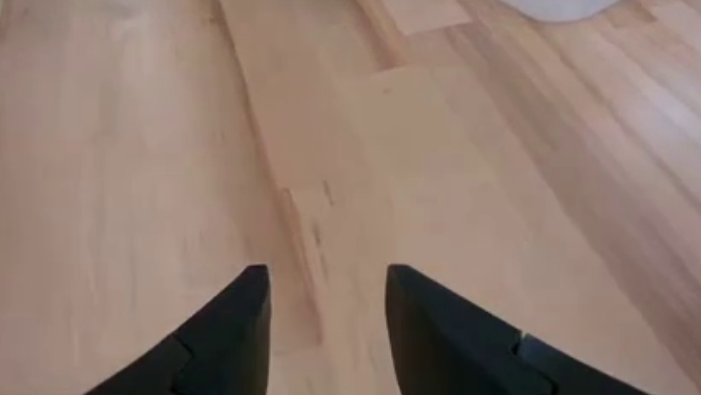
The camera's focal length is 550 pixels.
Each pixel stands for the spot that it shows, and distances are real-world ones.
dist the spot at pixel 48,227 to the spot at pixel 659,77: 305 mm
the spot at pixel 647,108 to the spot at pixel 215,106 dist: 213 mm
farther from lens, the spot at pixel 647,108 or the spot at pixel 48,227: the spot at pixel 647,108
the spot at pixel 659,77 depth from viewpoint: 299 mm
